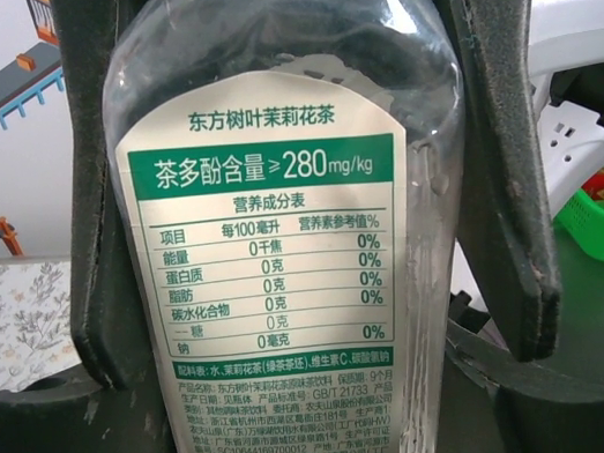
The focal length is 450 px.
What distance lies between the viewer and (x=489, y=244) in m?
0.068

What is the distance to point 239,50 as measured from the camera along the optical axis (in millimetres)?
67

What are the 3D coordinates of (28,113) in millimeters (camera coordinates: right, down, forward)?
(-363, -149, 603)

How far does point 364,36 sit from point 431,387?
0.061 metres

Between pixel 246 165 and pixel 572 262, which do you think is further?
pixel 572 262

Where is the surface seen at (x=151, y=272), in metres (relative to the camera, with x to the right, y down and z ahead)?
(-0.023, 0.007, 0.071)

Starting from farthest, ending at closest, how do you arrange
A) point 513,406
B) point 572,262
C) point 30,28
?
point 572,262
point 30,28
point 513,406

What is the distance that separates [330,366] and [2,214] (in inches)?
30.34

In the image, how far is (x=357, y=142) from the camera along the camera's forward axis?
0.068 meters

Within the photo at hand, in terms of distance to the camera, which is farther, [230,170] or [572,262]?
[572,262]

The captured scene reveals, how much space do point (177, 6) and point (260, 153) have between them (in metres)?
0.026

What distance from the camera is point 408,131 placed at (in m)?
0.068

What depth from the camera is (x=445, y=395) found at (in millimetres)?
83

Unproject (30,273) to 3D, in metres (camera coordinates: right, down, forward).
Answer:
(-0.389, 0.067, 0.646)

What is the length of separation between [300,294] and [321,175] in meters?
0.019

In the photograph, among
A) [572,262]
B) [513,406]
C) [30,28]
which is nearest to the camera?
[513,406]

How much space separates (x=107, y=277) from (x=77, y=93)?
0.032m

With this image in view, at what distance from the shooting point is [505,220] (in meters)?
0.063

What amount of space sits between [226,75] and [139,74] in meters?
0.013

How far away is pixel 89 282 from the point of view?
68 mm

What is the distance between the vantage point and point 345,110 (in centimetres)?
6.5

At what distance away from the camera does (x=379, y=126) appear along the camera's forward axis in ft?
0.222
